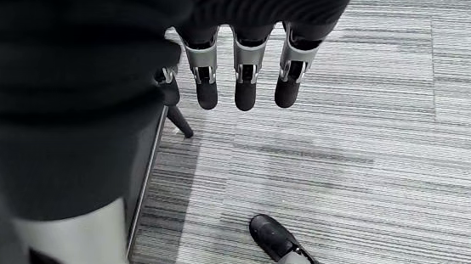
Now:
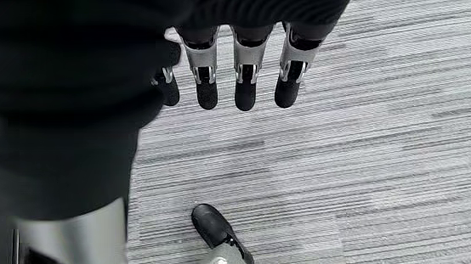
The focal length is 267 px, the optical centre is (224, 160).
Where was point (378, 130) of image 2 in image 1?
out of view
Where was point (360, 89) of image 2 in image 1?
out of view
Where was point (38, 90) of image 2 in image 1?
on the gripper
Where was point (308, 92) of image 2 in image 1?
[438, 122]
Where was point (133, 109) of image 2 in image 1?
on the gripper
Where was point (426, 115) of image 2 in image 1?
out of view
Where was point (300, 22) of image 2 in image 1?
on the gripper
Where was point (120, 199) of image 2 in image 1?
on the gripper
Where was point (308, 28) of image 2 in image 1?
on the gripper
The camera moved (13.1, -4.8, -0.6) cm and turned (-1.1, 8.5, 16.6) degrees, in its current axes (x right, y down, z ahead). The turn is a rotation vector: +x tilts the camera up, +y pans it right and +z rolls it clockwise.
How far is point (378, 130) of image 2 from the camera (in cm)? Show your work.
Match in image 1: out of view, so can't triangulate
Estimated depth ≈ 63.2 cm
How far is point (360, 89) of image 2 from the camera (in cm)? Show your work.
Match in image 1: out of view, so can't triangulate
Estimated depth ≈ 65.7 cm
